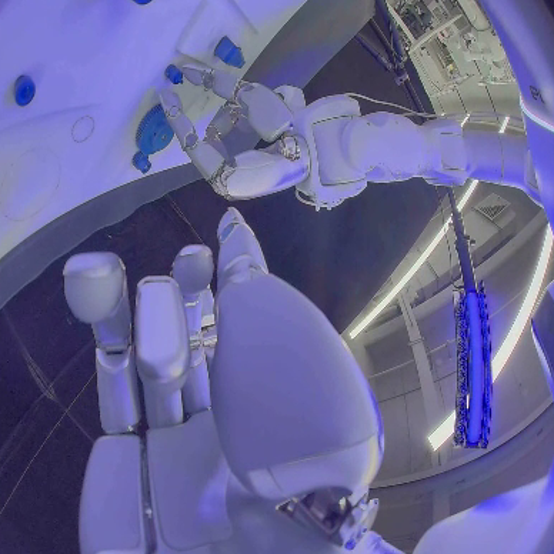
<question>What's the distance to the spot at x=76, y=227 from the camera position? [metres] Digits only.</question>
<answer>0.16</answer>
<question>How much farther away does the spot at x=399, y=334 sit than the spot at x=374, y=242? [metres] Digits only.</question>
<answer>1.63</answer>
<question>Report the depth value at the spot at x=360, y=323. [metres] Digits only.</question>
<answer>2.36</answer>
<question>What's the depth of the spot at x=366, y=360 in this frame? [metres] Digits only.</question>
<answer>2.98</answer>
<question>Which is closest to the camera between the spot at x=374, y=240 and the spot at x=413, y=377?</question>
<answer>spot at x=374, y=240</answer>
